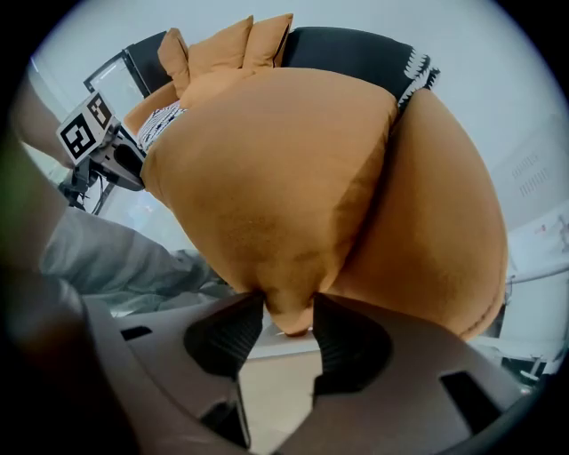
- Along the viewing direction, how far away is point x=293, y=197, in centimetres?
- I'd say 8.2 centimetres.
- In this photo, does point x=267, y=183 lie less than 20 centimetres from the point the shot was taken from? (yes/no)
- yes
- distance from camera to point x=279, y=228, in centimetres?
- About 8.7 centimetres.
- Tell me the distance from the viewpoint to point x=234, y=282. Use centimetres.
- Close to 10.2 centimetres.
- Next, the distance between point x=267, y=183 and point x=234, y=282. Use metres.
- About 0.082 metres, straight-line.
